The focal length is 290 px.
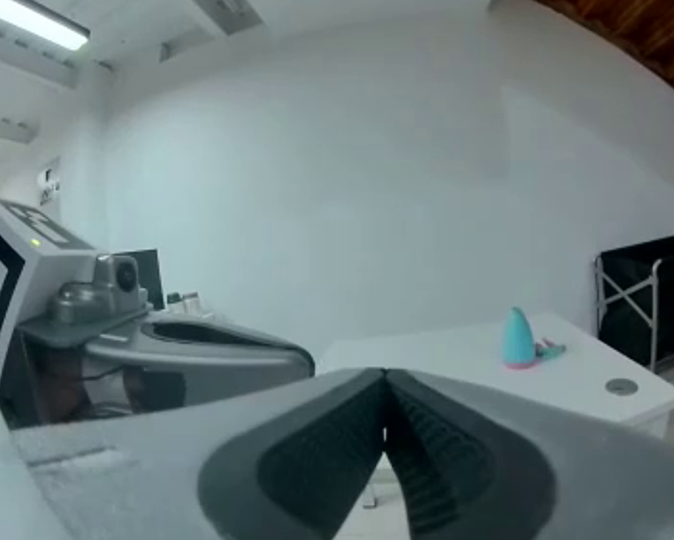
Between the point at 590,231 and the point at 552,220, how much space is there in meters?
0.280

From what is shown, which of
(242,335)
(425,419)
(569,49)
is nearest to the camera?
(425,419)

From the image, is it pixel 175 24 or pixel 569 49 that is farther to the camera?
pixel 175 24

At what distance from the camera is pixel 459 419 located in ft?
0.238

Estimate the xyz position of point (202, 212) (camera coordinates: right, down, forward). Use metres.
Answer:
(-0.906, -0.362, 1.877)

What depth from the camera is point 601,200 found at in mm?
1280

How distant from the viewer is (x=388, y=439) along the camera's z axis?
106mm

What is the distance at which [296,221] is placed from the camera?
173.2 cm

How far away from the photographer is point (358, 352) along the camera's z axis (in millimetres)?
923

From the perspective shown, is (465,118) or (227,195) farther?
(227,195)

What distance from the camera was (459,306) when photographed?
5.224 feet

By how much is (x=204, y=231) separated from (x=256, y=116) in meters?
0.824

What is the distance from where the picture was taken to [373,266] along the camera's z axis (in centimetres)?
166.7

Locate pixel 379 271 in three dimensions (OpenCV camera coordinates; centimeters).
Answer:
(24.1, 1.4, 166.4)

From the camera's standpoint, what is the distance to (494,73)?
131.0 cm

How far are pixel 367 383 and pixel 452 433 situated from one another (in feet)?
0.112

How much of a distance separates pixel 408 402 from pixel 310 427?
0.039 metres

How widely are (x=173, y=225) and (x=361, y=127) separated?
144.8 centimetres

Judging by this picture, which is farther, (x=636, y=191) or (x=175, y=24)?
(x=175, y=24)

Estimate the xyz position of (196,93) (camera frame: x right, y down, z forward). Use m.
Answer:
(-1.040, -1.201, 1.773)

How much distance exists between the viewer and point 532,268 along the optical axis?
1.458 metres

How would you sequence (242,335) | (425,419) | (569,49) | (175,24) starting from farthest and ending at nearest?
1. (175,24)
2. (569,49)
3. (242,335)
4. (425,419)

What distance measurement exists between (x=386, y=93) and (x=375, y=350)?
1414 millimetres
